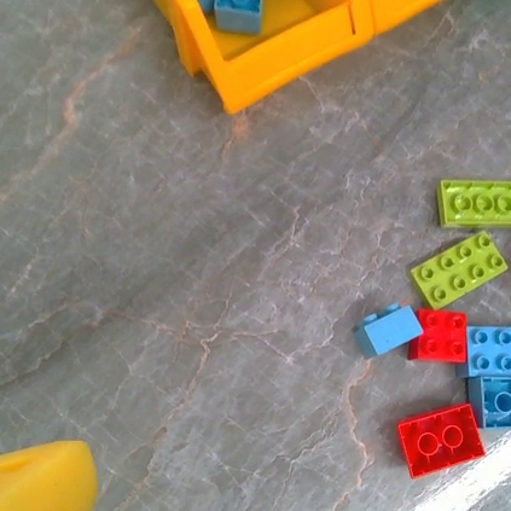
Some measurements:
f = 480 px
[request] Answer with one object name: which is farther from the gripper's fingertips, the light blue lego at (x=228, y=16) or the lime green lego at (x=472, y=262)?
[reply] The light blue lego
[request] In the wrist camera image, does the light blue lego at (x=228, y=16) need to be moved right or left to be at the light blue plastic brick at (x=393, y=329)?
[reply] Right
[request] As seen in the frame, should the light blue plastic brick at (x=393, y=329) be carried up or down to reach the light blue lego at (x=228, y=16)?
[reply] Up
